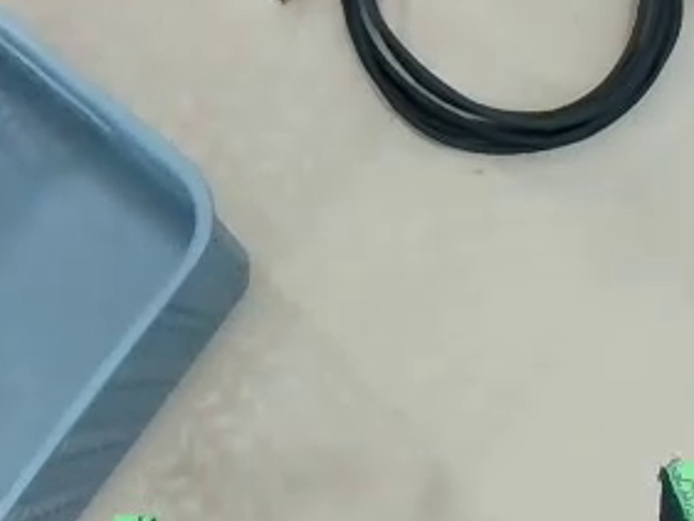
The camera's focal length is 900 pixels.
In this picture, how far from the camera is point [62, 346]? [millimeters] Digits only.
409
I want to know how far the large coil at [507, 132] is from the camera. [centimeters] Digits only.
39.5
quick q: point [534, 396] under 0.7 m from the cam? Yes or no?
Yes
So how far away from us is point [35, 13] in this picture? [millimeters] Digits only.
430
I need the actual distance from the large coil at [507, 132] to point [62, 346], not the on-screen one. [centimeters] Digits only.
23.0
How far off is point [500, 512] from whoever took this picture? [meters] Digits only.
0.387
